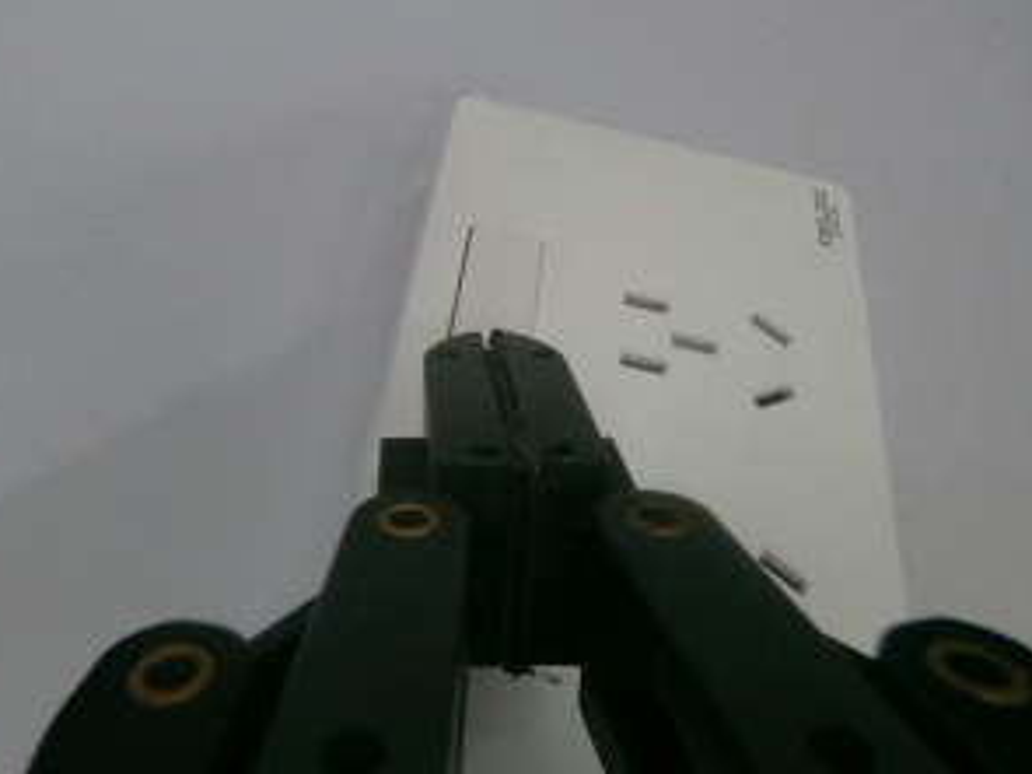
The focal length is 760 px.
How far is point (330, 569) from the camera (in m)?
0.065
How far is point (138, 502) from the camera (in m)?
0.133
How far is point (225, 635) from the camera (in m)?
0.061
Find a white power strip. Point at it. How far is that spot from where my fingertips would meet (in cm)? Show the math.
Where the fingertips would meet: pixel (474, 404), depth ~ 11.4 cm
White power strip: pixel (627, 246), depth ~ 14.2 cm
Ahead = object depth - fingertip depth = 14.2 - 11.4 = 2.8 cm
Right of the fingertips ~ 3.1 cm
Down from the fingertips ~ -2.8 cm
Distance = sqrt(ahead**2 + right**2 + down**2) = sqrt(2.8**2 + 3.1**2 + (-2.8)**2) = 5.0 cm
